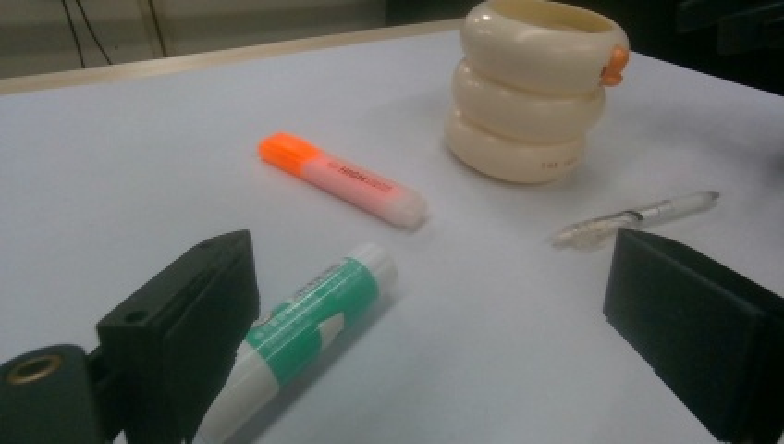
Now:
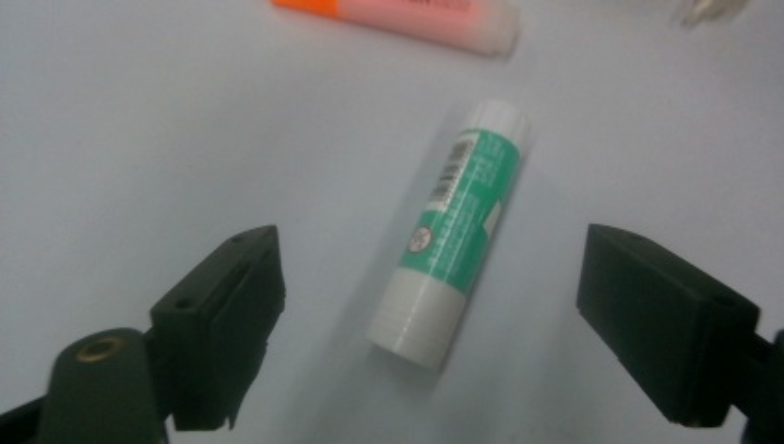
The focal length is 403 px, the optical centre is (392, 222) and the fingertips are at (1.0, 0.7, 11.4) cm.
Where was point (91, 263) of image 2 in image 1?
out of view
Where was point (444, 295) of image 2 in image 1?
[260, 374]
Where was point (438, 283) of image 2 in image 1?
[260, 359]
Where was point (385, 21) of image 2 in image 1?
[330, 186]
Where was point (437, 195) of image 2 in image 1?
[296, 294]
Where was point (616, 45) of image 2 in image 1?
[499, 245]
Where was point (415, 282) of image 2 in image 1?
[243, 350]
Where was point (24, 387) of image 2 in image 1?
out of view
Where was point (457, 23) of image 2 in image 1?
[378, 198]
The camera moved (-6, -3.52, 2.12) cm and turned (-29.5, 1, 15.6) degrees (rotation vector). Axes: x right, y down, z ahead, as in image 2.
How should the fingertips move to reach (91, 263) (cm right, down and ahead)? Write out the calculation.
In image 1: out of view, so can't triangulate
Depth: about 15.9 cm
Right of the camera = (x - centre x) * depth / focal length = (91 - 392) * 15.9 / 403 = -11.9 cm
Down from the camera = (y - centre y) * depth / focal length = (263 - 222) * 15.9 / 403 = 1.6 cm
From the fingertips = (right, down, depth) - fingertips = (-11.9, 1.6, 15.9) - (1.0, 0.7, 11.4) = (-12.9, 0.9, 4.5) cm
Between the fingers? no
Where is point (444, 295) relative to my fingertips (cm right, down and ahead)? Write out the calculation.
In image 1: (260, 374)
Lens distortion: small
Corrected for the turn = (260, 374) rotated by (29.5, -1, -15.6) degrees = (277, 191)
Shift in x = 277 - 444 = -167 px
Pixels from centre = 277 - 392 = -115 px
Depth = (focal length * move right - pixels from centre * move ahead) / shift = (403 * (-6) - (-115) * 2.12) / (-167) = (-2418 - (-243.8)) / (-167) = -2174.2 / (-167) = 13.0 cm
Right of the camera = (x - centre x) * depth / focal length = (444 - 392) * 13.0 / 403 = 1.7 cm
Down from the camera = (y - centre y) * depth / focal length = (295 - 222) * 13.0 / 403 = 2.4 cm
From the fingertips = (right, down, depth) - fingertips = (1.7, 2.4, 13.0) - (1.0, 0.7, 11.4) = (0.7, 1.7, 1.6) cm
Between the fingers? no
